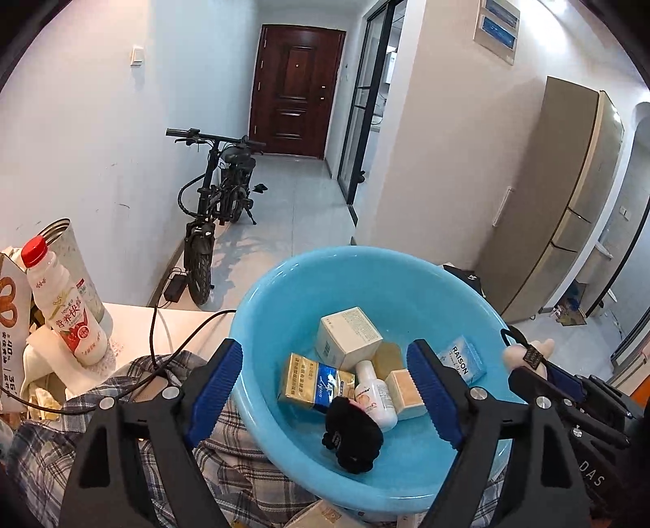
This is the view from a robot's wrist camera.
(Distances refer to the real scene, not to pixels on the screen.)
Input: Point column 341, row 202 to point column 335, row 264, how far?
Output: Roughly 2.33 metres.
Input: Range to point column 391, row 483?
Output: About 0.18 metres from the camera.
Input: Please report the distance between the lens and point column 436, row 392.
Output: Close to 0.08 metres.
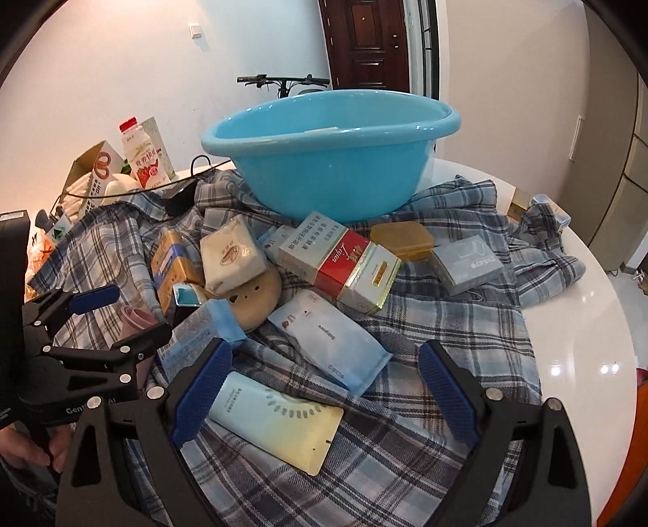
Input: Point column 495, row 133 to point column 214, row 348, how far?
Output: Roughly 1.62 metres.
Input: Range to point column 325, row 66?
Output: About 2.69 metres from the camera.
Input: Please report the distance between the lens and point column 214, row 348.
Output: Close to 0.10 metres.
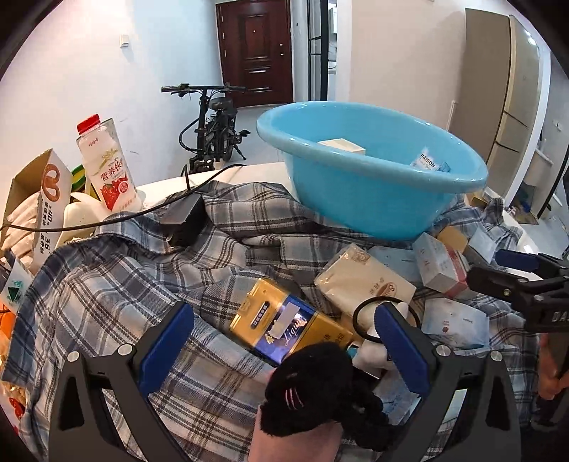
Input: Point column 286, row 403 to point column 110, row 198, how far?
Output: Roughly 0.36 metres.
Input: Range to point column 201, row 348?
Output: About 0.14 metres from the camera.
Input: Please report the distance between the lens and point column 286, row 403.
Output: Close to 0.09 metres.
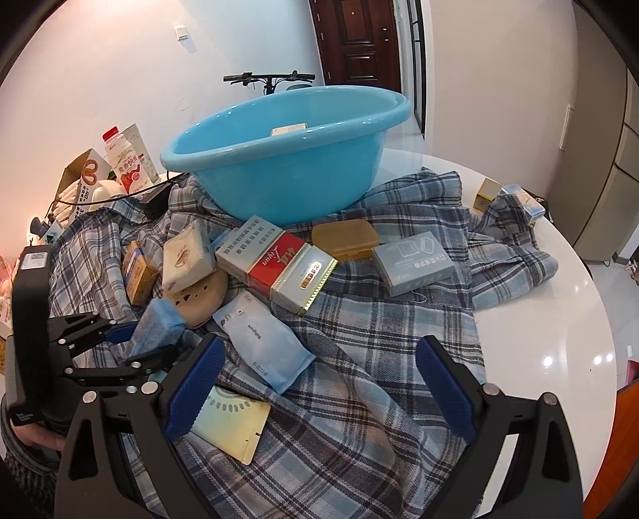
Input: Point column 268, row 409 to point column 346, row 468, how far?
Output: Roughly 0.07 metres.
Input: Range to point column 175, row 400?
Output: About 0.06 metres from the camera.
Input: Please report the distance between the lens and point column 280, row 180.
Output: Close to 0.20 metres.
